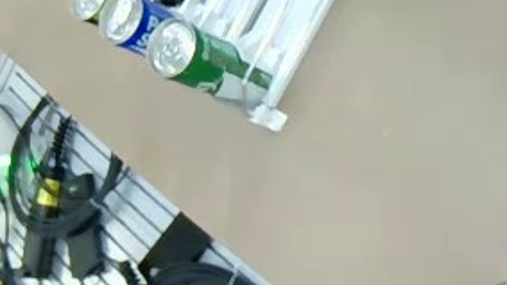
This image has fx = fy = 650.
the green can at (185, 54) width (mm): 48
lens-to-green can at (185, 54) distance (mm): 523
